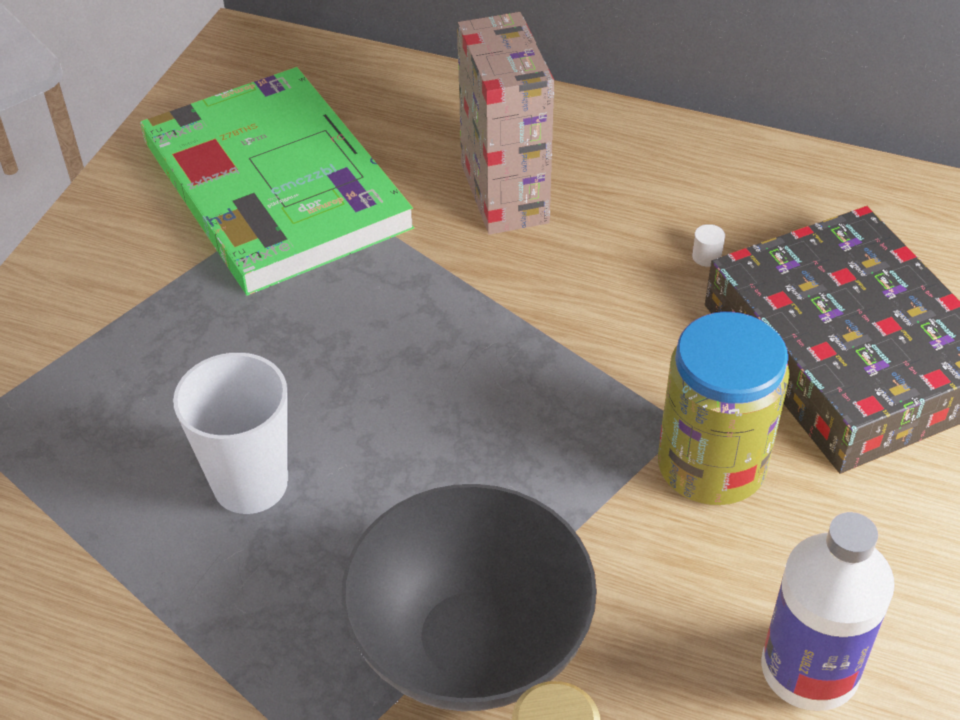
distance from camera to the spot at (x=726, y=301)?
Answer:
120.5cm
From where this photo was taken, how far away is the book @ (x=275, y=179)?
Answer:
132.9cm
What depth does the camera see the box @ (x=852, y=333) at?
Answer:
114.7cm
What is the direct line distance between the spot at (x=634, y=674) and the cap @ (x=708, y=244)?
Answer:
42.5cm
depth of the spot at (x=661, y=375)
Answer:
119.5cm
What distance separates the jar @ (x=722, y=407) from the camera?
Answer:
101.4cm
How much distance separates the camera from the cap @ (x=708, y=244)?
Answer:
126.1cm
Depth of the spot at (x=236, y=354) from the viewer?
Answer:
106.9cm
